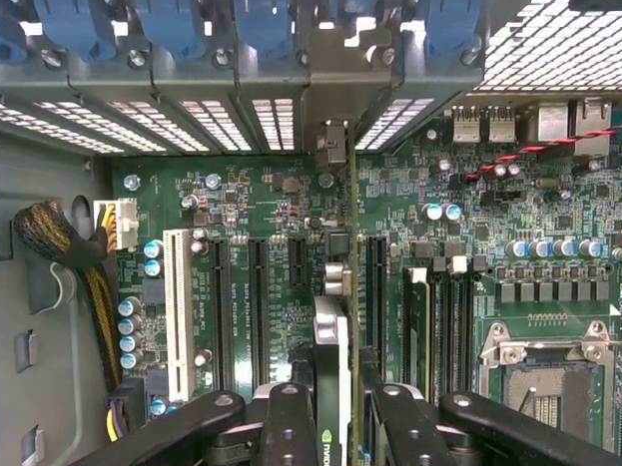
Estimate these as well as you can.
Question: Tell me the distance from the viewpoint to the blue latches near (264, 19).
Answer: Approximately 3.4 in.

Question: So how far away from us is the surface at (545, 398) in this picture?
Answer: Approximately 8.4 in.

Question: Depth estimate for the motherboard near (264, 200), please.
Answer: Approximately 8.1 in.

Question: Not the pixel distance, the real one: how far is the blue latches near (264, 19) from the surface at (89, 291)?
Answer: Approximately 6.2 in.

